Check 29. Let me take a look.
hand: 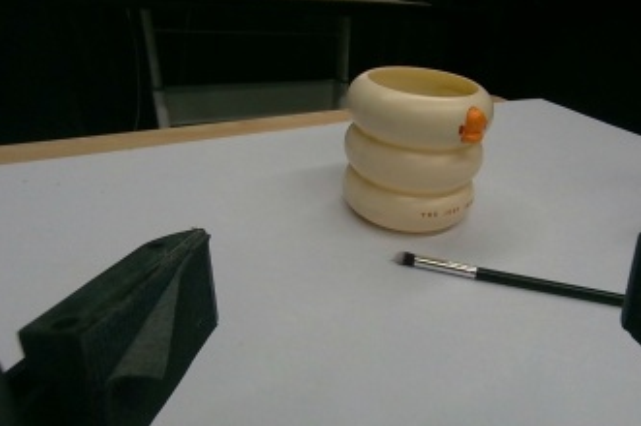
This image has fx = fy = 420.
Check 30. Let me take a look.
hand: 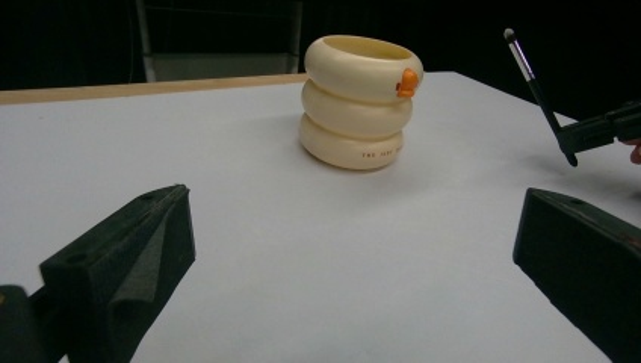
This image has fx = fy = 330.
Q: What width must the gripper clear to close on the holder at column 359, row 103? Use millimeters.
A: 98
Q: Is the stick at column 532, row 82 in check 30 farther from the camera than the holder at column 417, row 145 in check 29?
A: yes
